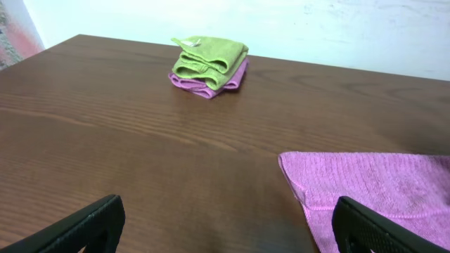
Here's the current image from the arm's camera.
fingertips—the small white tag at column 186, row 42 distance? [centimetres]
41.2
From the wrist camera view, how far is the cloth at column 397, row 183 from the fingertips? [centimetres]
30.9
